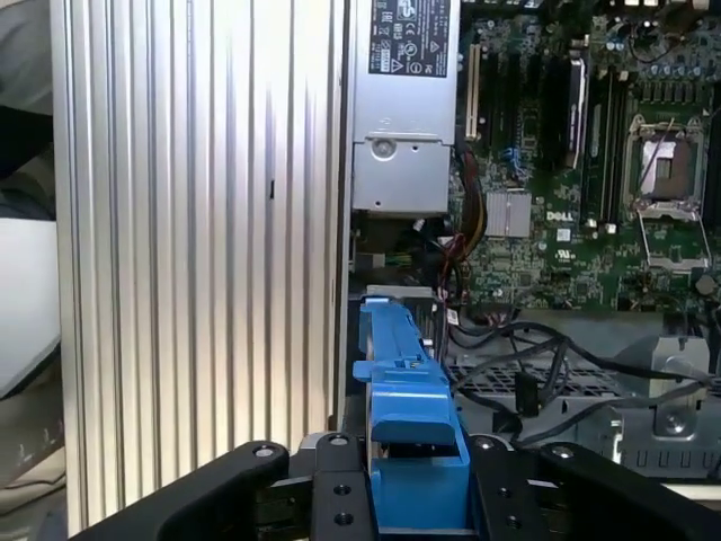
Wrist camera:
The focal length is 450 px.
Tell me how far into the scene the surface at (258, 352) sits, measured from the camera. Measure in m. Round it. Relative to the camera, the surface at (258, 352) sits at a depth of 0.49 m.
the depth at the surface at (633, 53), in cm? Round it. The z-distance from the camera to the surface at (633, 53) is 42 cm.
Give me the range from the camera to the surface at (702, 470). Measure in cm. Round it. The surface at (702, 470) is at a depth of 38 cm.
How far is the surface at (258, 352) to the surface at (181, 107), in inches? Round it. The distance separating the surface at (258, 352) and the surface at (181, 107) is roughly 11 in.
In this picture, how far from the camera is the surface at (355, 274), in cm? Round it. From where the picture was taken, the surface at (355, 274) is about 32 cm away.
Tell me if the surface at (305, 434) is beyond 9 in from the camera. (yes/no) Yes
